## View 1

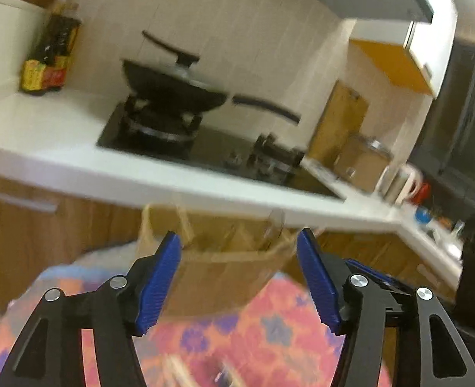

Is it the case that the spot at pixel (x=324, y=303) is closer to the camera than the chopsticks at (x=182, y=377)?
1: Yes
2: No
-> 1
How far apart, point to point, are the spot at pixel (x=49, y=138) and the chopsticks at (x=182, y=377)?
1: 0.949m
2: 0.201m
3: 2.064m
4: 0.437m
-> 4
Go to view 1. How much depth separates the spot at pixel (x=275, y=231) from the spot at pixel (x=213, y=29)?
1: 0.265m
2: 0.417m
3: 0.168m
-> 2
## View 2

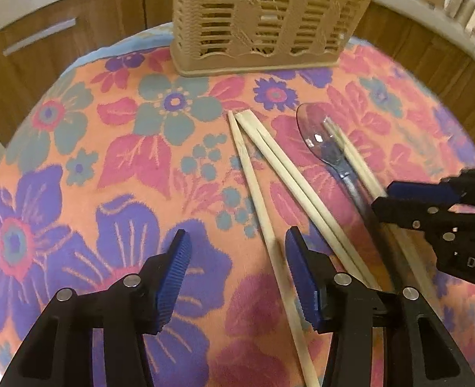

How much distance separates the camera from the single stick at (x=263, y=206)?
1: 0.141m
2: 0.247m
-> 1
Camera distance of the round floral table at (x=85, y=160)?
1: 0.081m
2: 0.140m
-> 2
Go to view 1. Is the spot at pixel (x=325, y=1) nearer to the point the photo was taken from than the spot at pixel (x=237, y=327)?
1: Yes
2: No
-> 2
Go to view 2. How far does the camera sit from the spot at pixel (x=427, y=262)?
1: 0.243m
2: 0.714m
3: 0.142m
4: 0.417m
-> 3
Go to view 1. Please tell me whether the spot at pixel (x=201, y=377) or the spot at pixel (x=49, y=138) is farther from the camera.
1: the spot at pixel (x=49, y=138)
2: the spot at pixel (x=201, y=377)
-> 1
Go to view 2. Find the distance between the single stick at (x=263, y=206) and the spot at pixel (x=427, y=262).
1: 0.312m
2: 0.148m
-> 2
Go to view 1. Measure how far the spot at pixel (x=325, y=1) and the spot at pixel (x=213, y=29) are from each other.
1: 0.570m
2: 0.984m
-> 1
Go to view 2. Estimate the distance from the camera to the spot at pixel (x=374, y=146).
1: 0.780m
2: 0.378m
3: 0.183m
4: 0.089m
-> 3
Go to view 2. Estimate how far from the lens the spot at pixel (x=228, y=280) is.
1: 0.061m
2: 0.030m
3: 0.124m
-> 3
